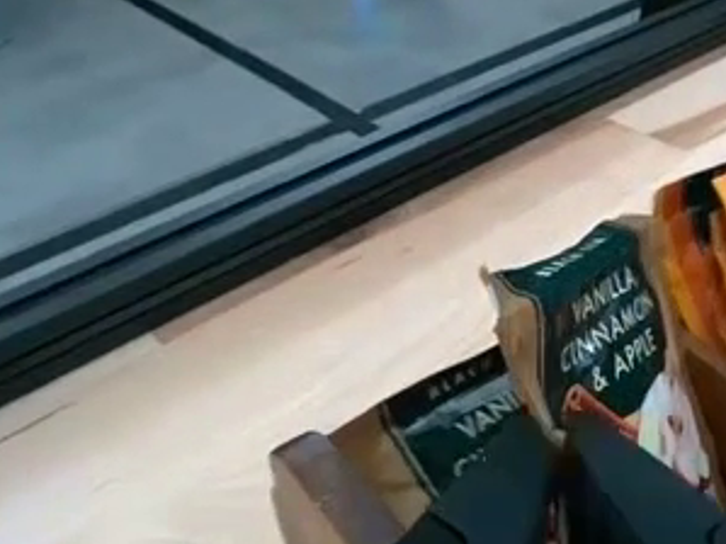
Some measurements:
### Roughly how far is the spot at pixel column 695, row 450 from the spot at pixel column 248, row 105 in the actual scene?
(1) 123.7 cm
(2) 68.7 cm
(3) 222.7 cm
3

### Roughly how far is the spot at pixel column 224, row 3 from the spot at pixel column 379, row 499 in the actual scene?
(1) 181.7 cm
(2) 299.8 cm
2

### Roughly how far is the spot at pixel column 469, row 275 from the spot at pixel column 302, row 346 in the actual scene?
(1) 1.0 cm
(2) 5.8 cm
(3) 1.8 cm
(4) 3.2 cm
2

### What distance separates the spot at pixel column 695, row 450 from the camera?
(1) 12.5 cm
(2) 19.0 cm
1

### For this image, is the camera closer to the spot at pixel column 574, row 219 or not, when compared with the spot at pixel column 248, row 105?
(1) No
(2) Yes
2

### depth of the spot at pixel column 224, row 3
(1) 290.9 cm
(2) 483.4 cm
1

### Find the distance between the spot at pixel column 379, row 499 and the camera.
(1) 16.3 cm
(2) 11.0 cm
2

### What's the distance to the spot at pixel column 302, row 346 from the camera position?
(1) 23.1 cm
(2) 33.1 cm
1

